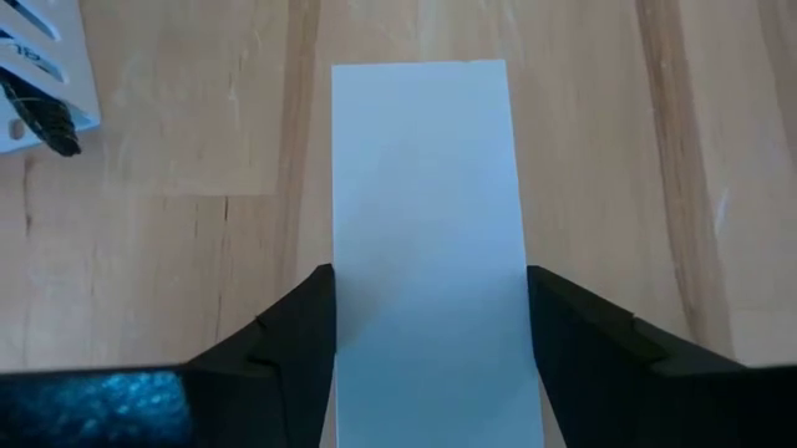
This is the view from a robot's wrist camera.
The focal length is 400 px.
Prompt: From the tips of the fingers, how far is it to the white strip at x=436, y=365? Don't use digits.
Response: Twenty-two millimetres

